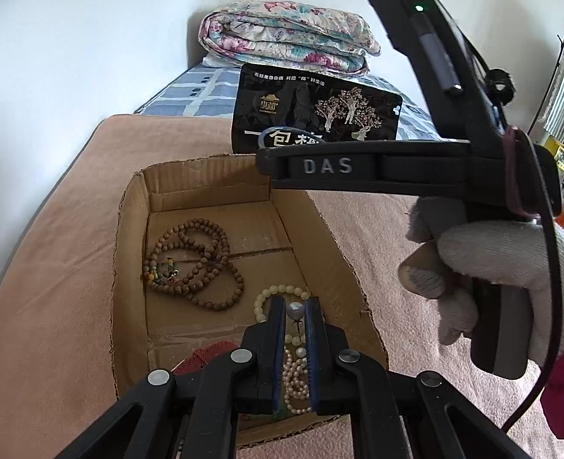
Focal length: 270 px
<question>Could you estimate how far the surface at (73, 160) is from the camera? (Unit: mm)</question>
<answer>It's 348 mm away.</answer>
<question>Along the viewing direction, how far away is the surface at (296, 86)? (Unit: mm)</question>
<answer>The depth is 325 mm.</answer>
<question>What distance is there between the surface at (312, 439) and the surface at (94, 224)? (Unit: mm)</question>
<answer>Straight line: 316 mm.</answer>
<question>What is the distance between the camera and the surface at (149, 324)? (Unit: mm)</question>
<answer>Somewhere near 198 mm.</answer>
